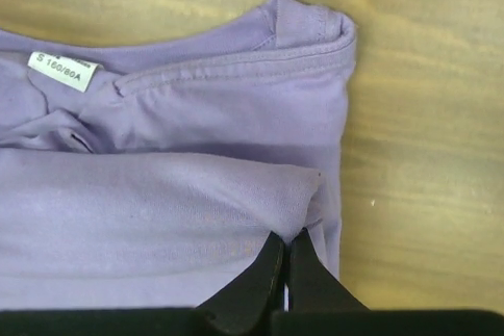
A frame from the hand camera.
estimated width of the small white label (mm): 11
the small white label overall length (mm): 29
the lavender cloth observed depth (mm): 159
